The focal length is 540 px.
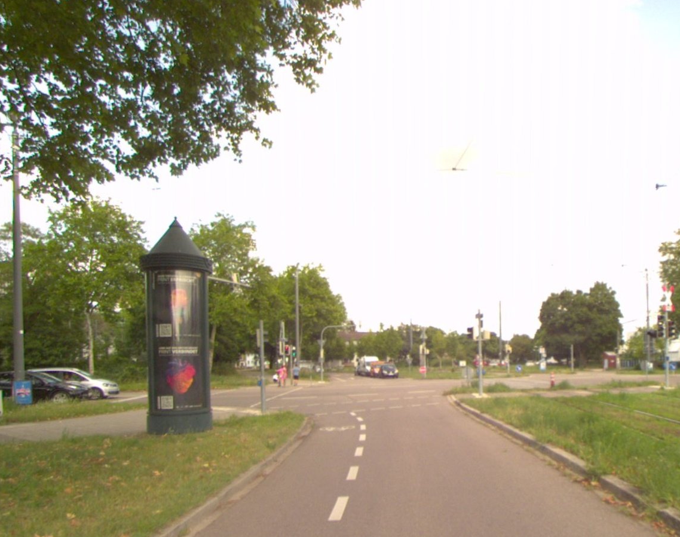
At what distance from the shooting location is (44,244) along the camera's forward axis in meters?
43.9

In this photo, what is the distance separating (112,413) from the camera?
69.6ft

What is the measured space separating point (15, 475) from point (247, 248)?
1612 inches

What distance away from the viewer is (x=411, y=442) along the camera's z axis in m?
10.9

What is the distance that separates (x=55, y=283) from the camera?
4492cm

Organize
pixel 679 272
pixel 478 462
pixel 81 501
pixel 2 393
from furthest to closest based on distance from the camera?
1. pixel 679 272
2. pixel 2 393
3. pixel 478 462
4. pixel 81 501

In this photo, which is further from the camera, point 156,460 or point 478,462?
point 156,460

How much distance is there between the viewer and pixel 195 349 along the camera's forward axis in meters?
14.1

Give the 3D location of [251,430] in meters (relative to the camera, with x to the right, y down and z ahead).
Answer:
(-2.13, 4.06, 13.61)

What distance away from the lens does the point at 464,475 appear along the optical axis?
7188 millimetres

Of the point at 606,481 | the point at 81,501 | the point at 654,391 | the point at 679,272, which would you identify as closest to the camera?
the point at 606,481

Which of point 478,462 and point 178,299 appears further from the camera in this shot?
point 178,299

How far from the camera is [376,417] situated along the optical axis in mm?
16451

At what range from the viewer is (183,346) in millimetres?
13856

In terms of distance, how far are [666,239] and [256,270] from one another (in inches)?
1850

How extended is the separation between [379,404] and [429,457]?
12.0 meters

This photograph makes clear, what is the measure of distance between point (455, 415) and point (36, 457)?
389 inches

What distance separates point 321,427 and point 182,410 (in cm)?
367

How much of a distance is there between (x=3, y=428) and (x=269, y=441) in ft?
35.4

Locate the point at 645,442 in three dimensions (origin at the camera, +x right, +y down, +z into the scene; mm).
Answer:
(5192, 2888, 8202)

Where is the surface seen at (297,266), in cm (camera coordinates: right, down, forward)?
(-418, 9, 6335)

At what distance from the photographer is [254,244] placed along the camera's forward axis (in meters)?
51.6

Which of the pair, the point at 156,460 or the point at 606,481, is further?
the point at 156,460
